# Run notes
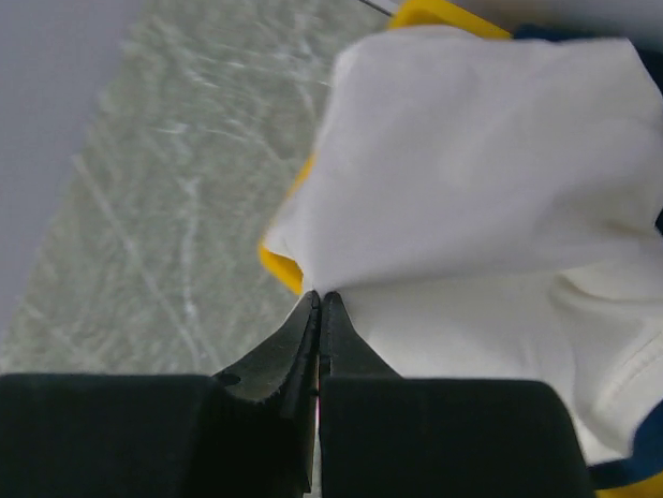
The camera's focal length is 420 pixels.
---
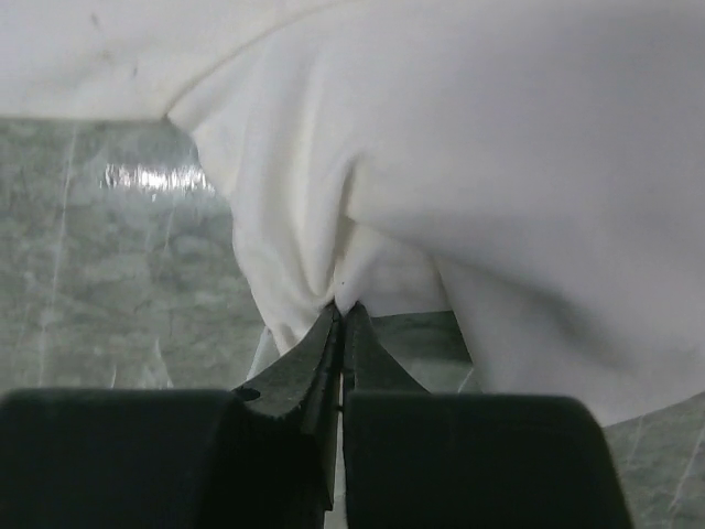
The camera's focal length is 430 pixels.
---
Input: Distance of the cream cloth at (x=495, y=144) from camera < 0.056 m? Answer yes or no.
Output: No
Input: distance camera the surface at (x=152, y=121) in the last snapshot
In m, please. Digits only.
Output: 0.128
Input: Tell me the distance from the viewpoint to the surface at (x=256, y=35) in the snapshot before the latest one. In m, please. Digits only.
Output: 0.434
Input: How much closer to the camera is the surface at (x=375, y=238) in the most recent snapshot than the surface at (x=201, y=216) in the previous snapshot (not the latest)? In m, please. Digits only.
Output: 0.339
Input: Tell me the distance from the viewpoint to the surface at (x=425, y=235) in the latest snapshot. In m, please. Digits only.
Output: 0.128
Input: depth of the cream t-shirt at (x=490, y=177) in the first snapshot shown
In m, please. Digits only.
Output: 0.192
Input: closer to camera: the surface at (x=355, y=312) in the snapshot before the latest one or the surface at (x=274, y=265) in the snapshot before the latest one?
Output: surface at (x=355, y=312) in the snapshot before the latest one
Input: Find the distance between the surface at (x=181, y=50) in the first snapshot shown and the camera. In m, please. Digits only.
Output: 0.476
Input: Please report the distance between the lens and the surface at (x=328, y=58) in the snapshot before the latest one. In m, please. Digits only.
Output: 0.402
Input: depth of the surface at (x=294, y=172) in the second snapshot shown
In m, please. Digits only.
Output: 0.125
